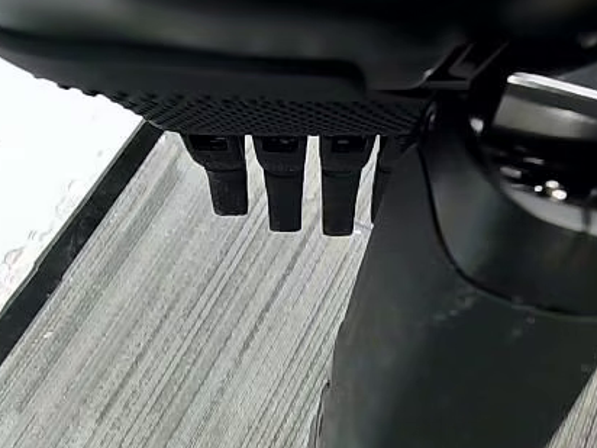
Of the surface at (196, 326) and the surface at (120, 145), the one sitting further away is the surface at (120, 145).
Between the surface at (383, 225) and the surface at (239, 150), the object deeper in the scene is the surface at (239, 150).
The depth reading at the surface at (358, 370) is 7.3 cm.
